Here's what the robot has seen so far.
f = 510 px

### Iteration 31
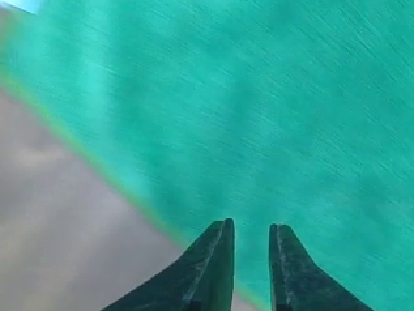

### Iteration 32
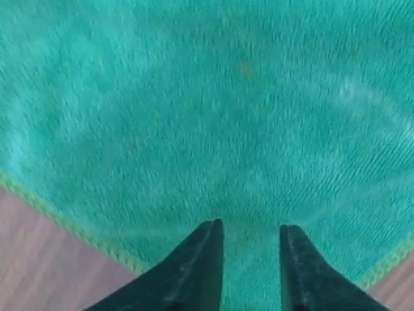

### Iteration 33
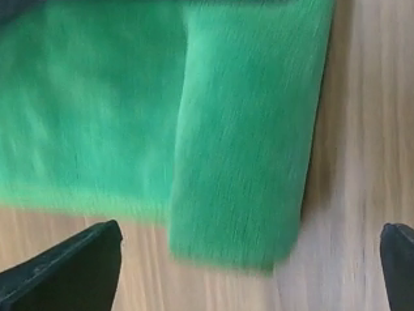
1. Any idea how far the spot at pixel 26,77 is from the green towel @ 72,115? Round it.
3 centimeters.
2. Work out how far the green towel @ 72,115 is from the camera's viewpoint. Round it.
26 centimeters.
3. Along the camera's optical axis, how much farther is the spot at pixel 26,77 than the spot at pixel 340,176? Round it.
6 centimeters.
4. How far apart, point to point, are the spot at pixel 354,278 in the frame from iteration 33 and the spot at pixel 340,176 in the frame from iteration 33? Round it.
4 centimeters.
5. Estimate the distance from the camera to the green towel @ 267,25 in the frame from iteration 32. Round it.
16 centimeters.
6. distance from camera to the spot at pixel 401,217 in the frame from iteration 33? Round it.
20 centimeters.
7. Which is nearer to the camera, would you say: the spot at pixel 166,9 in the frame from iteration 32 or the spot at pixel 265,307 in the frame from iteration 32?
The spot at pixel 166,9 in the frame from iteration 32.
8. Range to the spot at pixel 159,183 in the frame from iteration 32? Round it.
18 centimeters.
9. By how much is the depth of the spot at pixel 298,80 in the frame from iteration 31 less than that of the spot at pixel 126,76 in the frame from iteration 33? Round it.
6 centimeters.
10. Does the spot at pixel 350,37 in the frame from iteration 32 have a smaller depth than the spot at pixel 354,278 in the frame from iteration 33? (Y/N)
Y.
